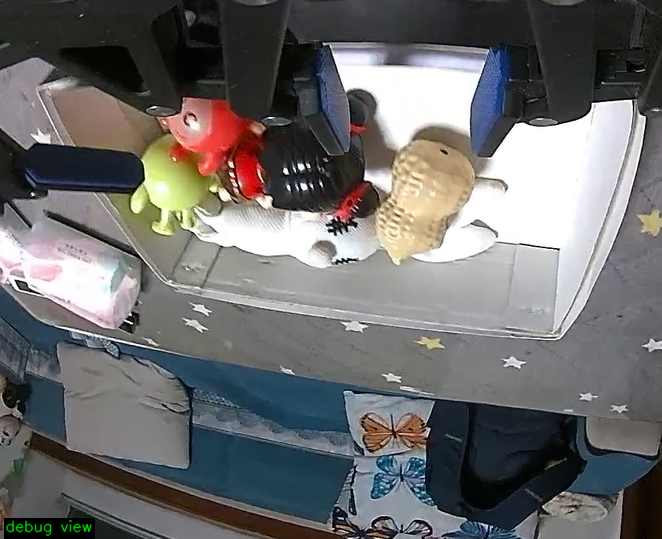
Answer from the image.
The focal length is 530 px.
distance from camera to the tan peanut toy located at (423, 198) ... 0.27 metres
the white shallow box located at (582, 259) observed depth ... 0.25 metres
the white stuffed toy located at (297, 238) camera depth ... 0.32 metres
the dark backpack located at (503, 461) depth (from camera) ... 1.20 metres
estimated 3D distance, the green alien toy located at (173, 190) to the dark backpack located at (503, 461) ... 1.15 metres
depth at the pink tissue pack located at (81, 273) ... 0.48 metres
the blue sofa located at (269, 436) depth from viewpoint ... 1.91 metres
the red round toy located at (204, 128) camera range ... 0.26 metres
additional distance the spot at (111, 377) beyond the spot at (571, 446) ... 0.78 metres
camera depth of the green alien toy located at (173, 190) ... 0.32 metres
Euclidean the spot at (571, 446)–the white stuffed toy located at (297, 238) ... 1.12 metres
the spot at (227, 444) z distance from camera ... 1.97 metres
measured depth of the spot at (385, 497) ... 1.55 metres
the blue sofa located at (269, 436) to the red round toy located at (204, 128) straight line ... 1.80 metres
